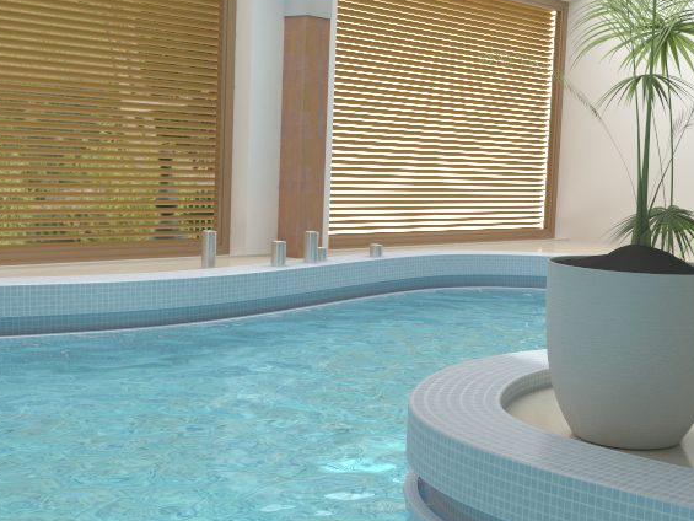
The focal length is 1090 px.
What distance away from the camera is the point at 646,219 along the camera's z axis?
3898 millimetres

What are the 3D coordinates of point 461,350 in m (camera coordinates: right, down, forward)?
(0.75, 0.59, 7.09)

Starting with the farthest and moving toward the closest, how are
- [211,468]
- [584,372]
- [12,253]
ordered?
[12,253], [211,468], [584,372]

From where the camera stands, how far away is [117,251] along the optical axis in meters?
9.32

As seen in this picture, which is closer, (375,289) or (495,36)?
(375,289)

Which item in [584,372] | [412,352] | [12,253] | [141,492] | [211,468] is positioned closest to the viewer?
[584,372]

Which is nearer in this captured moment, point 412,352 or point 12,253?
point 412,352

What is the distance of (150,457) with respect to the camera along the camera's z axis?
445 centimetres

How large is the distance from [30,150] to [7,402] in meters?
4.07

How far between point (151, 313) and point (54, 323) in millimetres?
677

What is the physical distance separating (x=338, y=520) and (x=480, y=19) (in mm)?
9987

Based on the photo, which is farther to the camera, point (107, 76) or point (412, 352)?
point (107, 76)

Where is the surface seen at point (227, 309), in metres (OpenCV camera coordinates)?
(-0.87, 0.36, 8.11)

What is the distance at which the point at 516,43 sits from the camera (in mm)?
13402

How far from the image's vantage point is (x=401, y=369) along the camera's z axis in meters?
6.41

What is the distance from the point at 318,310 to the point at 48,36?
3.08 meters

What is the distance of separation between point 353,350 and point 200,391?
1.51 metres

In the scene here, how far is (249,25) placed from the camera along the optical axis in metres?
9.84

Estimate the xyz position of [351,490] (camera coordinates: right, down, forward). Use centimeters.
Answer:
(2, 86, 408)

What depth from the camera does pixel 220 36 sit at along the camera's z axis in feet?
32.6

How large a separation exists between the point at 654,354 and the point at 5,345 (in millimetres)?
4380

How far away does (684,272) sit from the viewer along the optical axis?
12.2 feet

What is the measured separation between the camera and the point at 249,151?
9937 millimetres
